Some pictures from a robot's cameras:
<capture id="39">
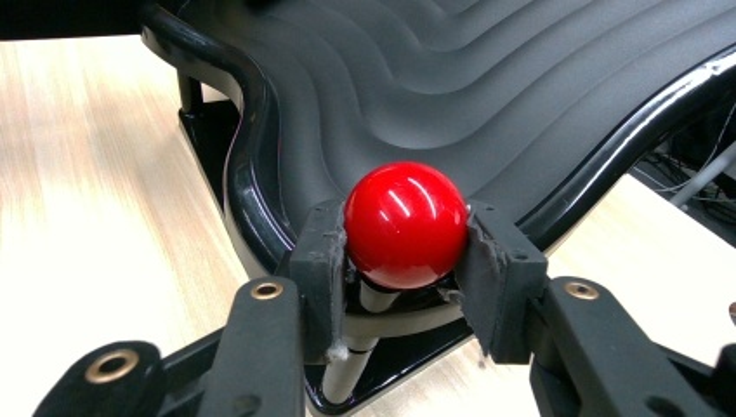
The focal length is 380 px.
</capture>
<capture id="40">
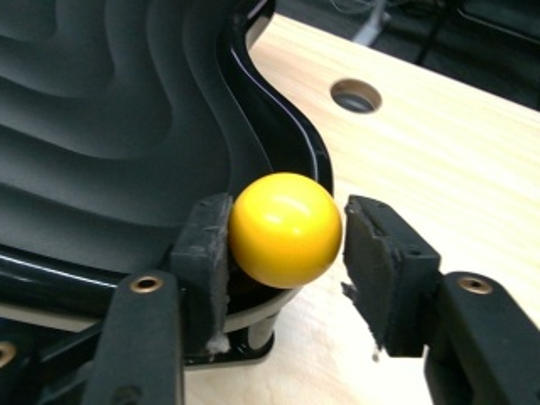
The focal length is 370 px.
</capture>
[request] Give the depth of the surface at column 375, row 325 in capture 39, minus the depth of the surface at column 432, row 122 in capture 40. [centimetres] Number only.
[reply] -24.1
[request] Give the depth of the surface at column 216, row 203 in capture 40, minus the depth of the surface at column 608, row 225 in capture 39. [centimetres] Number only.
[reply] -24.0
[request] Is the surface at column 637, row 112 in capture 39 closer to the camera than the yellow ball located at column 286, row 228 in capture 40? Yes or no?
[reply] No.
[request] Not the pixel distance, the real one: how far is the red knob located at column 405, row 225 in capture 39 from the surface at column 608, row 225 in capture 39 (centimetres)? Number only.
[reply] 33.1
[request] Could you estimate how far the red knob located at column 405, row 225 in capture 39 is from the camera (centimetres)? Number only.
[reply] 8.3
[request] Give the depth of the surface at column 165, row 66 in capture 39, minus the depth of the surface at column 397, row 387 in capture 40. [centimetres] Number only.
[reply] 16.6
